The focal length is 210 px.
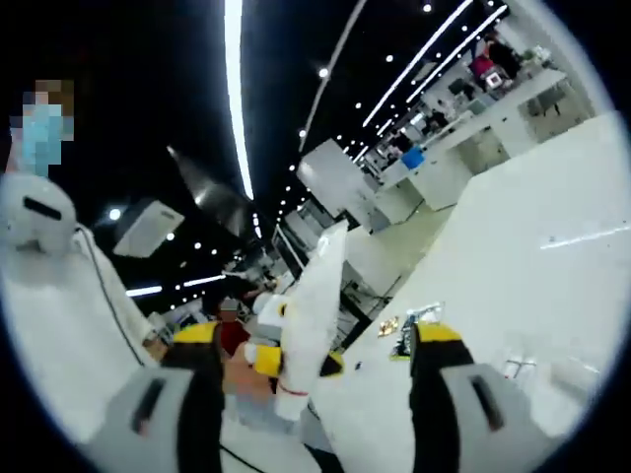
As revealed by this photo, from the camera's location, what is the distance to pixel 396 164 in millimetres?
3039

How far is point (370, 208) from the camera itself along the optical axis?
4375 mm

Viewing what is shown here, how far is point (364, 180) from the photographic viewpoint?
391.8 cm

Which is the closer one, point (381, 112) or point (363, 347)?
point (363, 347)

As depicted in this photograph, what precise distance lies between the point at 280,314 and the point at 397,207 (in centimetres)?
373.2

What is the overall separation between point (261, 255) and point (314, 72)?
149.08 inches

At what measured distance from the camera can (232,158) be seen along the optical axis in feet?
9.925

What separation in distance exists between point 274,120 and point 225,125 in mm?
965

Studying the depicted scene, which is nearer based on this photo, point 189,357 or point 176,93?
point 189,357

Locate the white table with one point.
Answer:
(533,246)

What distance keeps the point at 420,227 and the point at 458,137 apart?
1.431 meters

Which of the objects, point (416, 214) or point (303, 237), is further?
point (303, 237)

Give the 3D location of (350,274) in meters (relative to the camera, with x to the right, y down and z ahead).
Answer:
(0.364, 0.434, 2.182)

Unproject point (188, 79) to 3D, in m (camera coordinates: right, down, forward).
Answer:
(-1.238, -1.503, 1.274)

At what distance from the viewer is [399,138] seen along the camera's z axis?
14.884 ft

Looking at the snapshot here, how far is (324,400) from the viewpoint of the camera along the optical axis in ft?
1.323

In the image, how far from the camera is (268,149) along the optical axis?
3634mm

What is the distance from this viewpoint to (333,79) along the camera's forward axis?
111.51 inches
